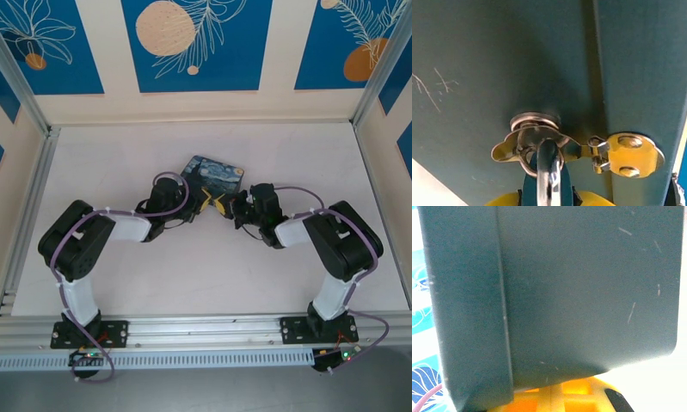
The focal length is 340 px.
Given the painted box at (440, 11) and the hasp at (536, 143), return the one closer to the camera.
painted box
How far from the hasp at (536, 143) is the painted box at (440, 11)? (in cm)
3.6
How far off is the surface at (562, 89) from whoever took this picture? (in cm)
6.8
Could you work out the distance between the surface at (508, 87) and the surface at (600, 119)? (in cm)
2.1
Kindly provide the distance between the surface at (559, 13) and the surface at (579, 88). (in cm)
1.9
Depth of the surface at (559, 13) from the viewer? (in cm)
5.1
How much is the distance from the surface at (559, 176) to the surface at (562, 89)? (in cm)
1.8
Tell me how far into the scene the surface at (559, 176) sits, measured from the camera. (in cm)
7.0
